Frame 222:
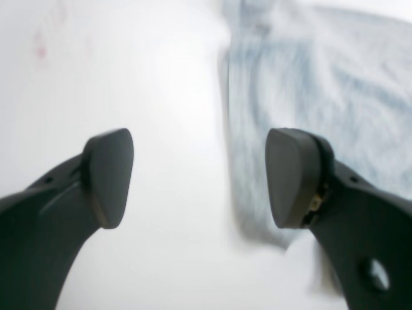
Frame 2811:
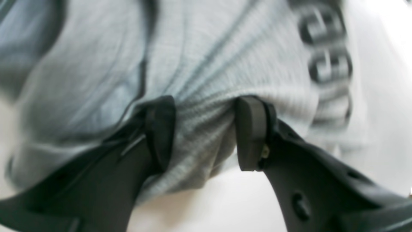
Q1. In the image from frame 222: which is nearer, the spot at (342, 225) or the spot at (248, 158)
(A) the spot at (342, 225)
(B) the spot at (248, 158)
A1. (A)

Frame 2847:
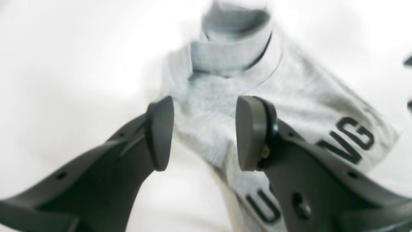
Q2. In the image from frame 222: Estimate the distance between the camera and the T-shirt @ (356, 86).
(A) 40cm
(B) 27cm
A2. (B)

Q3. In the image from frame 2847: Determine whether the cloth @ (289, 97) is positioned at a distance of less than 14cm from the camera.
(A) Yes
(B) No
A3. (B)

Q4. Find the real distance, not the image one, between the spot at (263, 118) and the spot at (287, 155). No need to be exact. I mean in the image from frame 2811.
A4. 2cm

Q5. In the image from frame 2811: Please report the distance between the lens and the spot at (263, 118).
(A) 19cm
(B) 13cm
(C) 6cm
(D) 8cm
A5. (D)

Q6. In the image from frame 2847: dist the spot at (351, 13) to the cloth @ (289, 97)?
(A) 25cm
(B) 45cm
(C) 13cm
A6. (C)

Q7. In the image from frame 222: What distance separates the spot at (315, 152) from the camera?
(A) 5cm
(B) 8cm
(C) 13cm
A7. (B)

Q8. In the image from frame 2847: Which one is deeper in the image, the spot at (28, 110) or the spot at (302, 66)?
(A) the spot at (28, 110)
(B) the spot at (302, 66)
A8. (A)

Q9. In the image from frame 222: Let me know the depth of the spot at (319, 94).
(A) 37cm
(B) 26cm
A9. (B)

